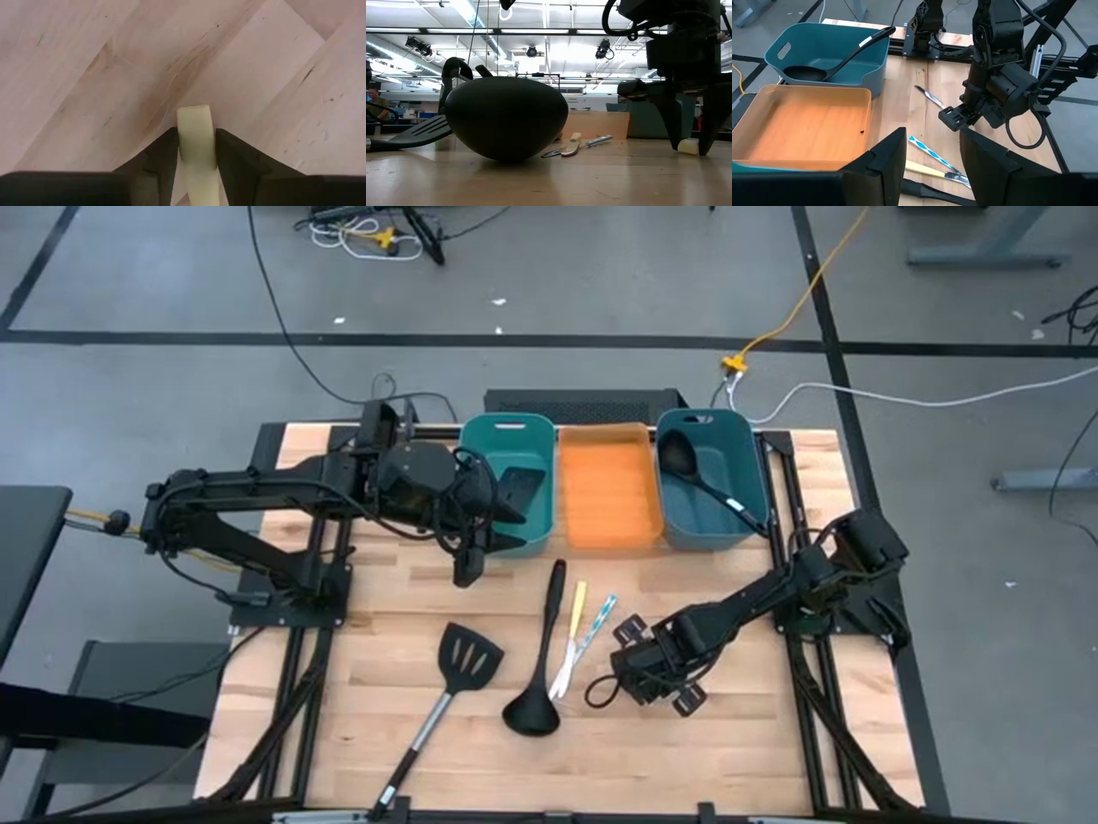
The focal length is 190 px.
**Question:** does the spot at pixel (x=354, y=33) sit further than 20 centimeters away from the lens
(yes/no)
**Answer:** no

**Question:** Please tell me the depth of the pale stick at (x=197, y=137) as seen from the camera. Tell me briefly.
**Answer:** It's about 10 centimeters away.

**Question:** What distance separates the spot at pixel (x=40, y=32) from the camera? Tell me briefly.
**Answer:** The depth is 10 centimeters.

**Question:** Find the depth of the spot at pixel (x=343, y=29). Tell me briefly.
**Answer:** 10 centimeters from the camera.

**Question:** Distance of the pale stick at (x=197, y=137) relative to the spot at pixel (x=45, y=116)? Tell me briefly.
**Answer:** It's about 9 centimeters.

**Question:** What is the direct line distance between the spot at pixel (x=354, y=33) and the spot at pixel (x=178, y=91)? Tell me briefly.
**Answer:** ~10 centimeters

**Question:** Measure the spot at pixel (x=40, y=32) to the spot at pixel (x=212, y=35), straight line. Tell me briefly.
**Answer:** Around 9 centimeters.

